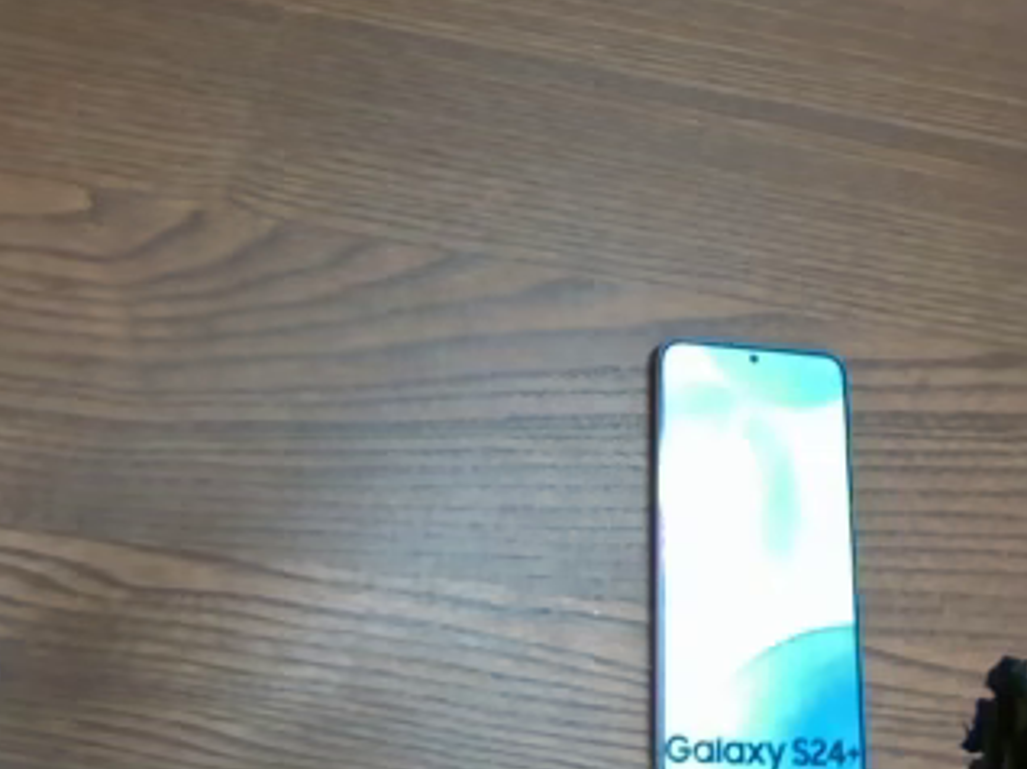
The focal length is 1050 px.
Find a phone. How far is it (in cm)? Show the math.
Position in the image: (760, 651)
Endpoints: (657, 570), (854, 567)
Apparent span = √((854 - 657)² + (570 - 567)²) = 197 px
Actual span ≈ 7.3 cm
Distance from the camera = focal length · actual span / apparent span = 1050 · 7.3 / 197 = 38.9 cm
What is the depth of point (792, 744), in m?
0.358
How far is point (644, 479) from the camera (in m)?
0.383
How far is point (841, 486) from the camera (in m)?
0.386
